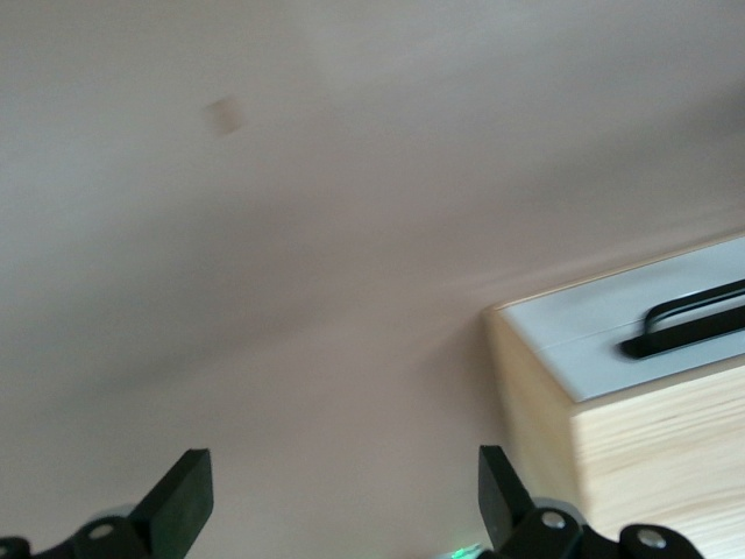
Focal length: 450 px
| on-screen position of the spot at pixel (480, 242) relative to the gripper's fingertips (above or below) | above |
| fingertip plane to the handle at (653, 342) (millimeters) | 205 |
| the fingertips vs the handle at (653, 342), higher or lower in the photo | lower |
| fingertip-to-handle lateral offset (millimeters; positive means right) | 238 |
